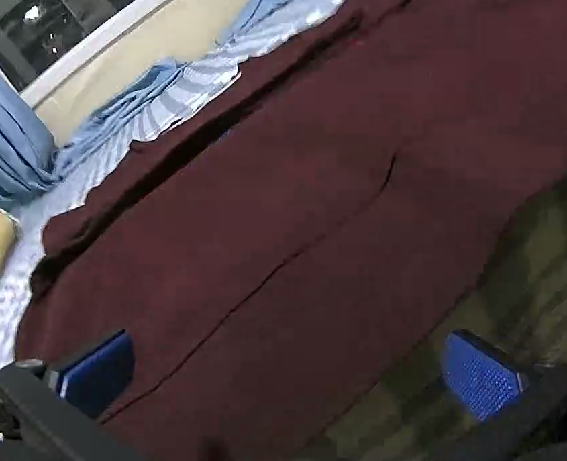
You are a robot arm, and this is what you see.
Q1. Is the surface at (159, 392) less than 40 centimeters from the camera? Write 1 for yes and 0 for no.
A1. 1

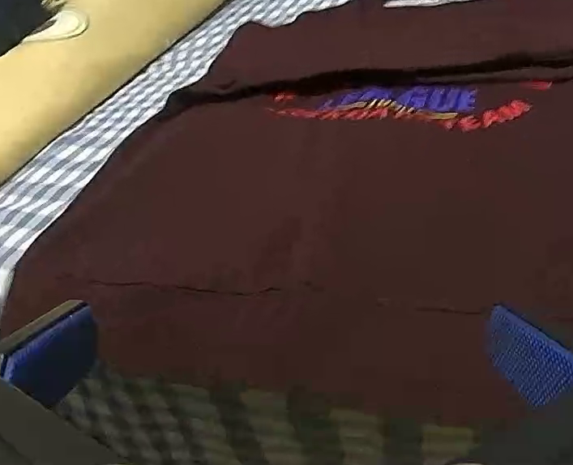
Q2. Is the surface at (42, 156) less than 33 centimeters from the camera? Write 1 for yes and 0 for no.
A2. 0

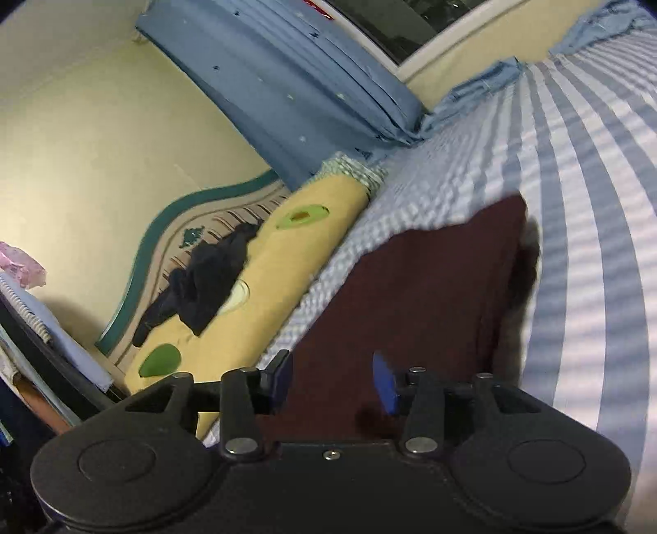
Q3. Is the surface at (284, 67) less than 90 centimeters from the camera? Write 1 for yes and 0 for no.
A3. 0

